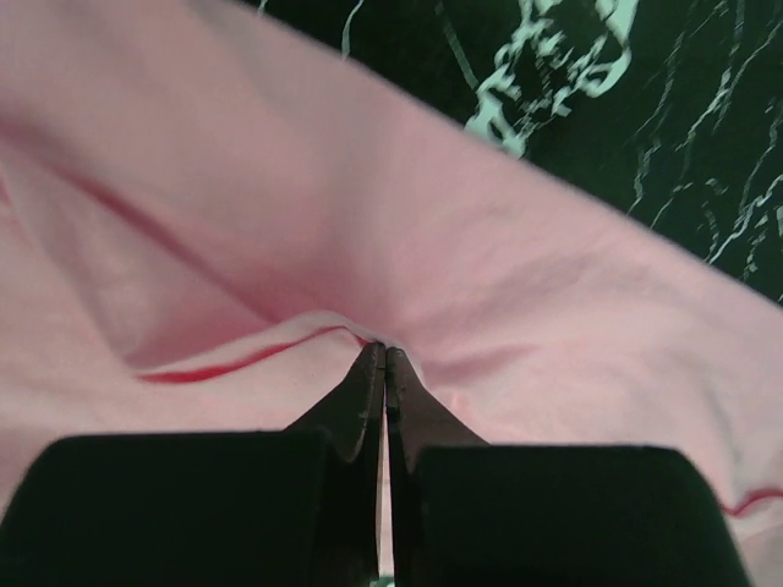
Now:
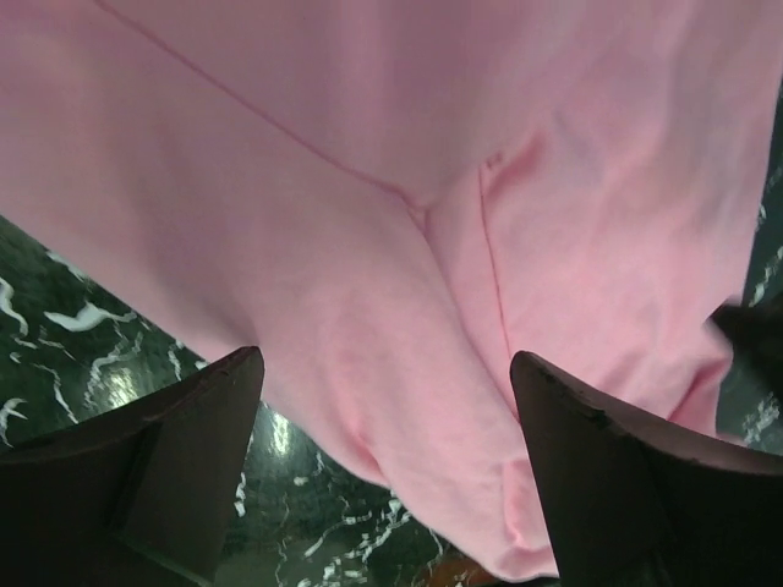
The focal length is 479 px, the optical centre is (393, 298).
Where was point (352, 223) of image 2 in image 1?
hidden
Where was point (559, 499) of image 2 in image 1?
on the gripper
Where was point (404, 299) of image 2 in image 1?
hidden
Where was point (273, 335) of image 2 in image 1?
hidden
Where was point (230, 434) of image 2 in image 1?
on the gripper
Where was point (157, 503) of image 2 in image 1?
on the gripper
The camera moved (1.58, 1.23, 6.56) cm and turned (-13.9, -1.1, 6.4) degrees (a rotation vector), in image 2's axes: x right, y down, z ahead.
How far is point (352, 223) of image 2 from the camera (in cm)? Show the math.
In image 1: hidden, so can't triangulate
Depth by eye ~ 15.7 cm
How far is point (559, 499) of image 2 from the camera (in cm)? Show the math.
In image 1: it moves with the camera, so can't triangulate
Depth by eye ~ 10.8 cm
